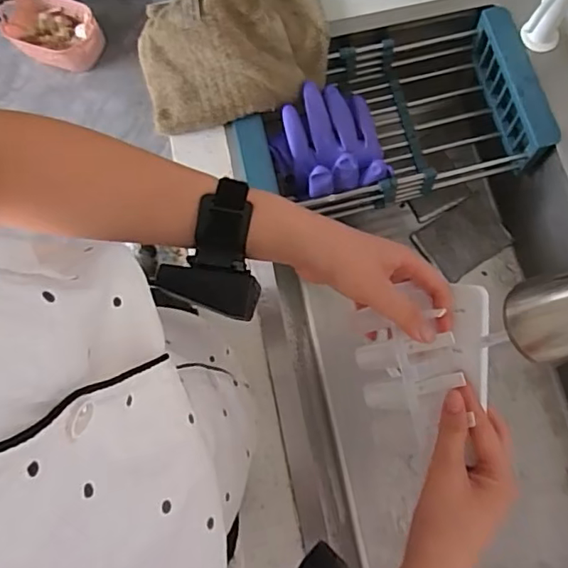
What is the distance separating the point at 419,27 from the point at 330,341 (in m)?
0.432

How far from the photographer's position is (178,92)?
0.586 meters

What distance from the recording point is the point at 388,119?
2.163 ft

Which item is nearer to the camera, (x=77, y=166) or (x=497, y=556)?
(x=77, y=166)

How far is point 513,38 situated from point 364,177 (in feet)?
0.839

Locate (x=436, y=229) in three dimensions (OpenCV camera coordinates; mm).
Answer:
(221, -79, 740)

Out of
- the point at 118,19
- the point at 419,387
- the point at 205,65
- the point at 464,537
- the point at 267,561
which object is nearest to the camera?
the point at 464,537

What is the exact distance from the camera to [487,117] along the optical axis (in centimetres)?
64.3

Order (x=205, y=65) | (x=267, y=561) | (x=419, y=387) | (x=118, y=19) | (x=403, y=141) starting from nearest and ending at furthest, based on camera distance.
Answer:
(x=419, y=387), (x=267, y=561), (x=205, y=65), (x=403, y=141), (x=118, y=19)

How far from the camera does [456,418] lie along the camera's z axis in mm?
375

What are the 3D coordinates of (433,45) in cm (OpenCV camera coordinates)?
(19.1, -30.5, 63.3)

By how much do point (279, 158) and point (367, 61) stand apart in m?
0.178

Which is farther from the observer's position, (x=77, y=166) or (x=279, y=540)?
(x=279, y=540)

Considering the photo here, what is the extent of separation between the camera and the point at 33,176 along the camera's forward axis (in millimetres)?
360

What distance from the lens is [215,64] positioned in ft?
1.893

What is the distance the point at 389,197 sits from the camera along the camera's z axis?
1.998 ft

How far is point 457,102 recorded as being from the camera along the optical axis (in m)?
0.656

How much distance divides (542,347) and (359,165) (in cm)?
33.2

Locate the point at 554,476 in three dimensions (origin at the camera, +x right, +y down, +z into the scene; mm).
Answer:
(341, 240, 663)

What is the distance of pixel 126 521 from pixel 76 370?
2.61 inches

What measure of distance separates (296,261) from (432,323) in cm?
11.3

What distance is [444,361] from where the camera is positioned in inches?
16.20

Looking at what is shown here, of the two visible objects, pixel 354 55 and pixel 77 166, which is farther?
pixel 354 55
